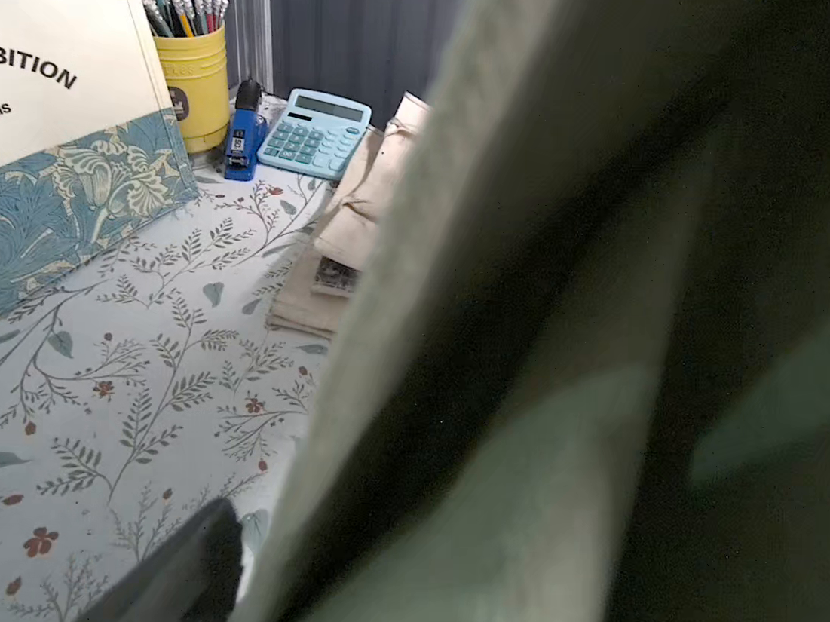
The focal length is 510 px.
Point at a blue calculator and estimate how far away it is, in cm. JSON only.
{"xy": [319, 130], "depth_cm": 71.2}
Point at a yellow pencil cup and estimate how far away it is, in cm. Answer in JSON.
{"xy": [193, 58], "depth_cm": 54.5}
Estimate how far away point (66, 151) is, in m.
0.468
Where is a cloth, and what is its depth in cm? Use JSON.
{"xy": [344, 240], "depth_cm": 49.6}
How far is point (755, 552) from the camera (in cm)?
6.9
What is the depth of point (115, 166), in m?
0.509
